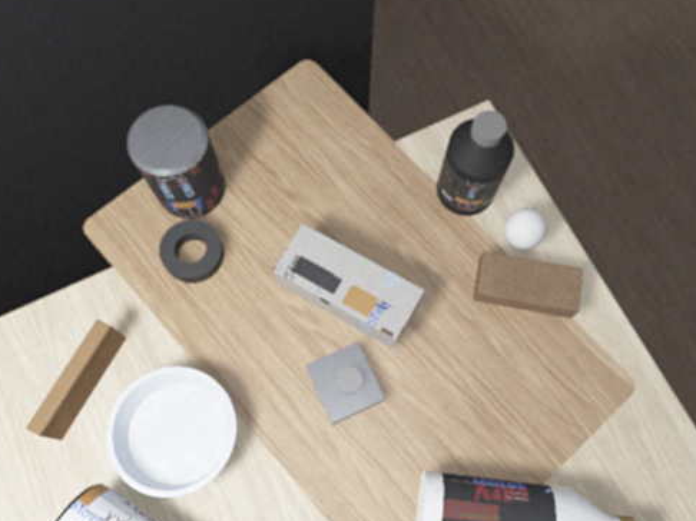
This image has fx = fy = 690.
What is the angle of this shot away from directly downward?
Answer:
19 degrees
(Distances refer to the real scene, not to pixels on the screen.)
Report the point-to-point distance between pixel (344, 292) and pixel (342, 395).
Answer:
10 centimeters
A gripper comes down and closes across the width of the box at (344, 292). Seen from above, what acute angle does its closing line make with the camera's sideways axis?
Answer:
60 degrees
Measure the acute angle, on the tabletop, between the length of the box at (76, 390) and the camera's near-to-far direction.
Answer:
27 degrees
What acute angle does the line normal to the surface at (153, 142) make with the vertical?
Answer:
0 degrees
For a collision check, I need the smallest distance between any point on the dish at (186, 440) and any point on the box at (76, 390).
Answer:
4 centimeters
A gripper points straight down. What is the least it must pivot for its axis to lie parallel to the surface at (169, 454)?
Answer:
90 degrees
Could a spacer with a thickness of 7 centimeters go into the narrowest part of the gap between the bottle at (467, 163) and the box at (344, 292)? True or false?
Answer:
True
